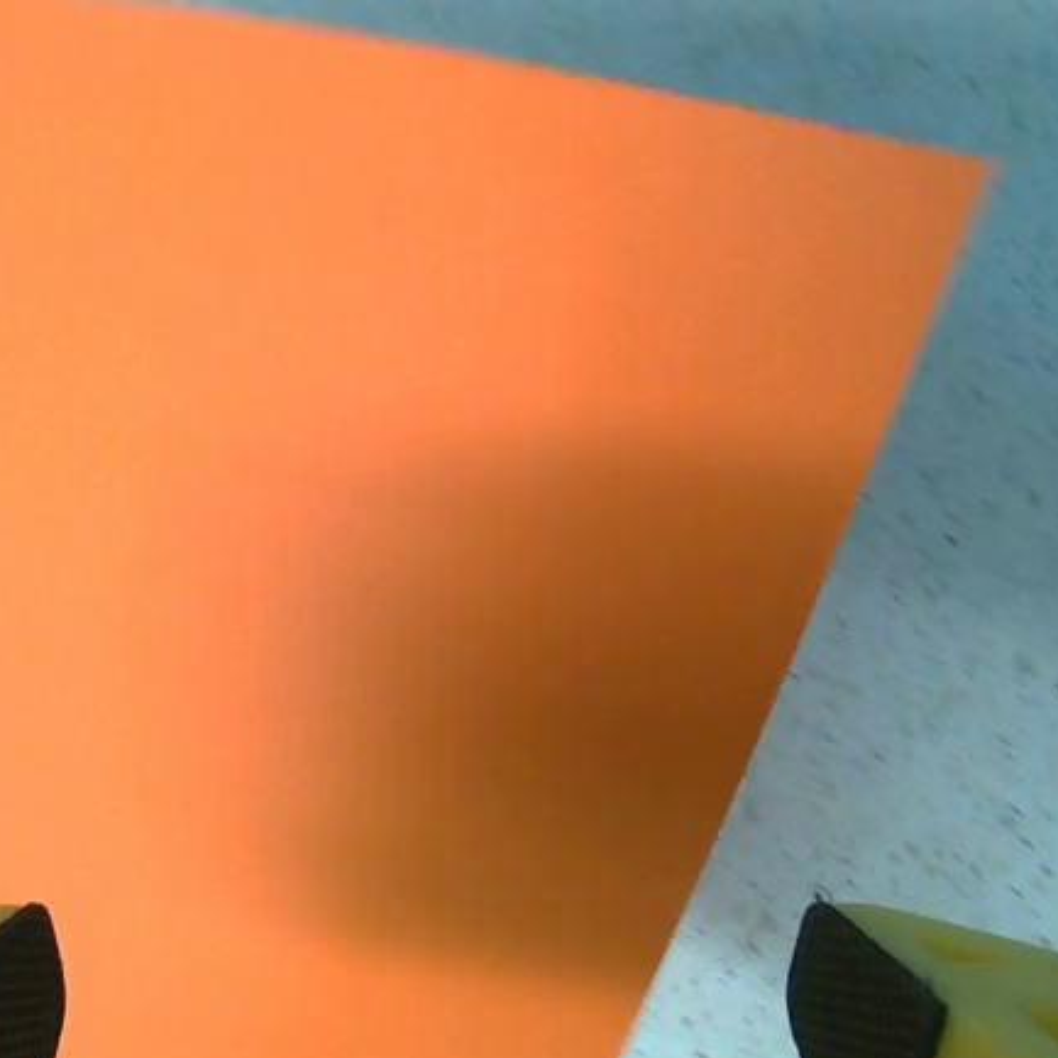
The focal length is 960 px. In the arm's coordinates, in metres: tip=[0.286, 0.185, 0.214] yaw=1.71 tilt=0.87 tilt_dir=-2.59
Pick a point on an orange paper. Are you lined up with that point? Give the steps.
Orange paper: pixel (294, 458)
Going straight down, the gripper lands at: (565, 939)
Gap right in the image ≈ -0.023 m
Gap up in the image ≈ 0.062 m
Image right, in the arm's axes = (cos(yaw), sin(yaw)) = (cos(1.71), sin(1.71)) = (-0.139, 0.990)
Image up, in the arm's axes = (-sin(yaw), cos(yaw)) = (-0.990, -0.139)
Move = gap right * image right + gap up * image up = -0.023 * (-0.139, 0.990) + 0.062 * (-0.990, -0.139) = (-0.058, -0.031) m
Goal = tip + move = (0.286, 0.185) + (-0.058, -0.031) = (0.228, 0.154) m
Distance to move = sqrt((-0.058)^2 + (-0.031)^2) = 0.066 m
Lined up (within 0.02 m)? 0.066 >= 0.02, so no
